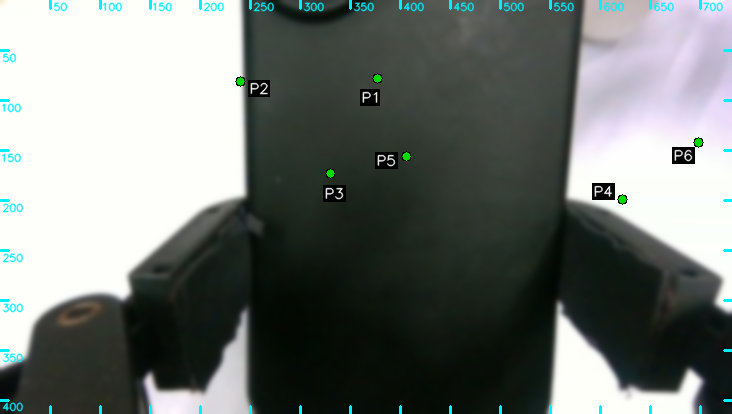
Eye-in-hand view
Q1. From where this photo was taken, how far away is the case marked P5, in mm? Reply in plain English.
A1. That's 89 mm.

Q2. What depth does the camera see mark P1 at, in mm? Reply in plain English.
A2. Looks like 87 mm.

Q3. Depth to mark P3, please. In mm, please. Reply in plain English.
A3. Its depth is about 90 mm.

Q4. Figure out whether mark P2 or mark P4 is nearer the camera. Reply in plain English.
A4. Mark P4 is nearer.

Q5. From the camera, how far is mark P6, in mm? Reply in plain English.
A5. Close to 192 mm.

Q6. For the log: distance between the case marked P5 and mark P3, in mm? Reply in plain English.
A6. They're about 18 mm apart.

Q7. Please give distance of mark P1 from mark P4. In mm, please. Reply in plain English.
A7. I get 161 mm.

